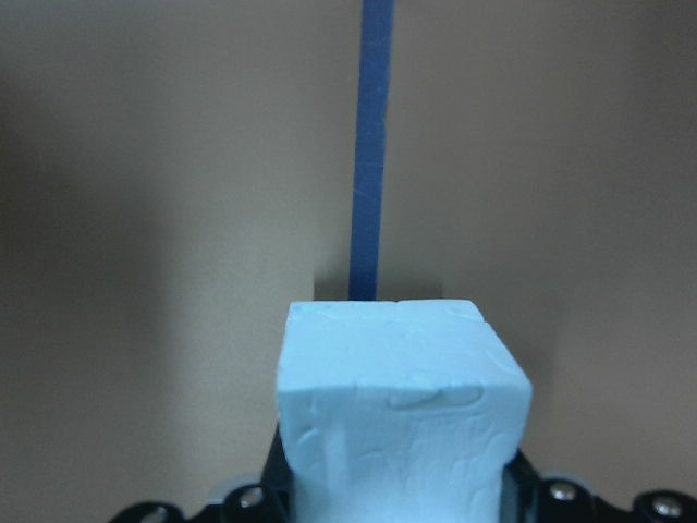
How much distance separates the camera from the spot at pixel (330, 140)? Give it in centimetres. 17.0
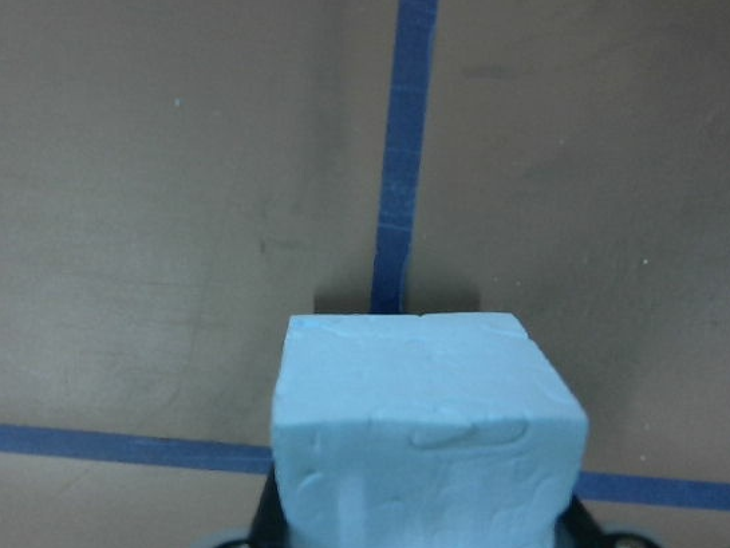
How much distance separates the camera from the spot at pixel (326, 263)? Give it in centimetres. 17.6
